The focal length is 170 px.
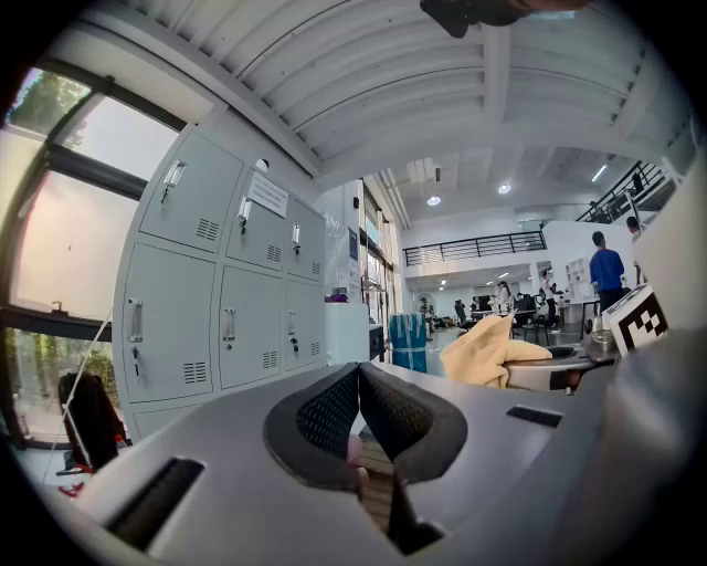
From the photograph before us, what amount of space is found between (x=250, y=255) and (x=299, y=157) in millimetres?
1401

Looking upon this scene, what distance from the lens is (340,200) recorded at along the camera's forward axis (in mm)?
2296

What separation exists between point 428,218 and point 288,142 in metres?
6.597

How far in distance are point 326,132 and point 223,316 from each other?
1.796 m

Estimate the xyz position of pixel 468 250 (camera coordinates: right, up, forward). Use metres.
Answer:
(4.304, 1.197, 5.539)

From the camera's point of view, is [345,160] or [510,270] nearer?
[345,160]

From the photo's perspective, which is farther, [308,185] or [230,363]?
[308,185]

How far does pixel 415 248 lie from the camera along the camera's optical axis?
21.313 ft

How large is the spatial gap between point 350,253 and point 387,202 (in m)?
4.038

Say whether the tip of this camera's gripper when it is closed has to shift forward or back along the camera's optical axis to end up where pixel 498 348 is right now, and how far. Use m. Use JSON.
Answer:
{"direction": "forward", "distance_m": 0.025}

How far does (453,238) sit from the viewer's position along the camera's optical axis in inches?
230.08

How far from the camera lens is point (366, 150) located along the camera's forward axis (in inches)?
55.58

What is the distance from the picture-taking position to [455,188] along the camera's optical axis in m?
4.840

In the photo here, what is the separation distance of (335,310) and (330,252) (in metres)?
0.447

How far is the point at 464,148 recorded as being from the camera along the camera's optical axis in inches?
44.22

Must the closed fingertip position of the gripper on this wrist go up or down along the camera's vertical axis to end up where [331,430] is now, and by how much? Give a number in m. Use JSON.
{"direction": "down", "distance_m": 0.025}

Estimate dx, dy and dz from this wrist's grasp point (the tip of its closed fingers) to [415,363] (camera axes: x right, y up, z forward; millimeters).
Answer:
(682, -868, 1611)

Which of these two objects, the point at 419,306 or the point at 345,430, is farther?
the point at 419,306

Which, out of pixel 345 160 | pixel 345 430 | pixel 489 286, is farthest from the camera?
pixel 489 286

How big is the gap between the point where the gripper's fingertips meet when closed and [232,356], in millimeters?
582

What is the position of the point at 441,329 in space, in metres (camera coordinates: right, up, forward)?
(2.916, -1.623, 5.157)

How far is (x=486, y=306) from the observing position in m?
4.136

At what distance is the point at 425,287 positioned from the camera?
6217 millimetres

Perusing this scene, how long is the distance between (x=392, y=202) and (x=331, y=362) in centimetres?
613.2

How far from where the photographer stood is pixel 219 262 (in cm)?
46.2

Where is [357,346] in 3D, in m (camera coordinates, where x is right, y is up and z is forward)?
(0.017, -0.461, 1.142)

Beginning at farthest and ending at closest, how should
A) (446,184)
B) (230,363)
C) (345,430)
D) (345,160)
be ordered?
(446,184)
(345,160)
(230,363)
(345,430)
